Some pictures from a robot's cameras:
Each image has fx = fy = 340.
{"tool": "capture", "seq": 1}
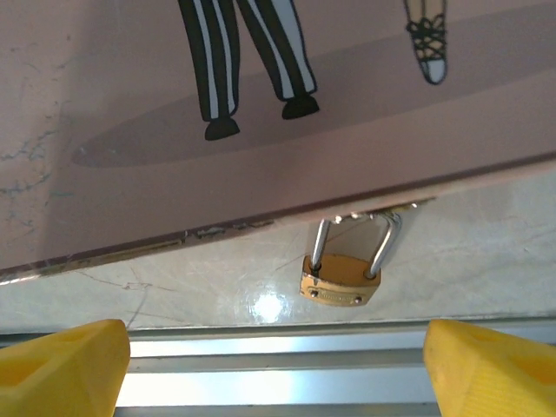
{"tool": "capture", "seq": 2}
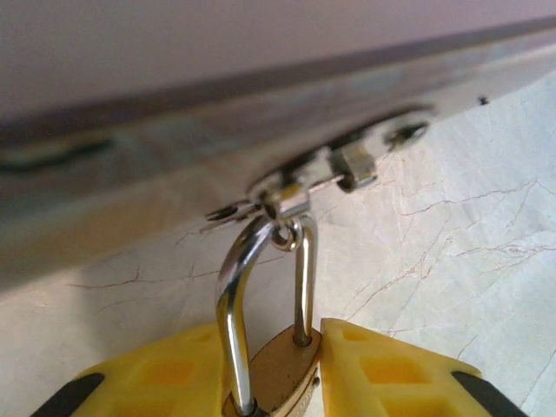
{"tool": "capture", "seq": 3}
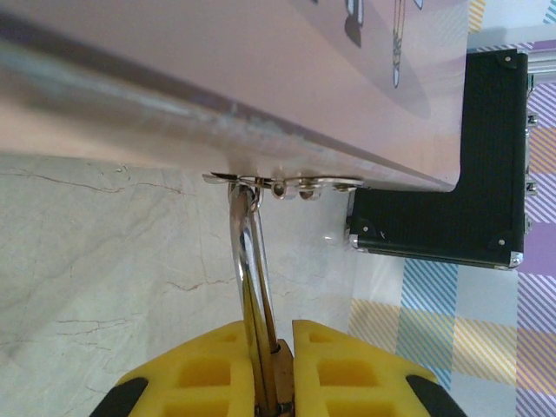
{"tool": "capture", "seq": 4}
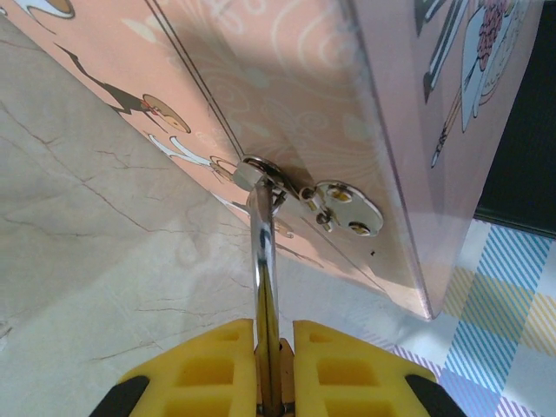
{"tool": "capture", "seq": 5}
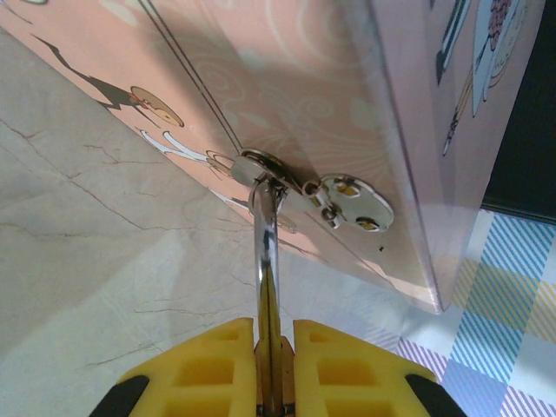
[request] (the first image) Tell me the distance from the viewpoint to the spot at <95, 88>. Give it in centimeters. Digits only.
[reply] 6.2
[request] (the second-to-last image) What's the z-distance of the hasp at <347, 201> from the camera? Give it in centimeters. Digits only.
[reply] 7.5
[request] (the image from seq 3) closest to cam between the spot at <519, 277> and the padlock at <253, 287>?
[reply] padlock at <253, 287>
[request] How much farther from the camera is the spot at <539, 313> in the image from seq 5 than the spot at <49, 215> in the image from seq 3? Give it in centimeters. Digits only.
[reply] 42.4
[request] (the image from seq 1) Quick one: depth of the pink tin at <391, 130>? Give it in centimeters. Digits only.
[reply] 5.9
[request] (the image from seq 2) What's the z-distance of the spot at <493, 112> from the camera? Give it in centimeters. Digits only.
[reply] 18.2
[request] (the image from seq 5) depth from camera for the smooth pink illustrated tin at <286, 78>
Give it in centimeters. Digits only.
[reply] 4.9
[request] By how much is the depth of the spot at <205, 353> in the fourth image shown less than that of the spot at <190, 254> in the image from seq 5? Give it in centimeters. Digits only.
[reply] 6.8
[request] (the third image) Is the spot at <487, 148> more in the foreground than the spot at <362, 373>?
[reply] No.
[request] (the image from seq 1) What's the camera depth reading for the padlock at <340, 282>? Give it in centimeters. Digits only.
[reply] 13.0
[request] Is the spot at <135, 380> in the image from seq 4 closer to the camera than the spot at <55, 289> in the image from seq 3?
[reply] Yes.
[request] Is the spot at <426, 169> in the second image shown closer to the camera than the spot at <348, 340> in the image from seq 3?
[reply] No.
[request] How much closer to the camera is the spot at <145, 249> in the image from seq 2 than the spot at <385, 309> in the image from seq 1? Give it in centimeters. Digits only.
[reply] 6.2
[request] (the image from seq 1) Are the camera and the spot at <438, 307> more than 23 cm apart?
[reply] No.
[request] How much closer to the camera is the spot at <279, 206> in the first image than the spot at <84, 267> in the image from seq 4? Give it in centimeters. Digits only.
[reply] 4.6
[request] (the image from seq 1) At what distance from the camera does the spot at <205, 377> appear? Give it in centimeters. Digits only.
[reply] 17.2
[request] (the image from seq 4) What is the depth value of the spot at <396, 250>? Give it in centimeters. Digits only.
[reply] 9.1
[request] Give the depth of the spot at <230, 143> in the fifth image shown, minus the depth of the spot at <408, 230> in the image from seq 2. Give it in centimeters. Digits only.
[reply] -5.7
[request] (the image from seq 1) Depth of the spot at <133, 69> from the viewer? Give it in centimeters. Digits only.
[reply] 6.1
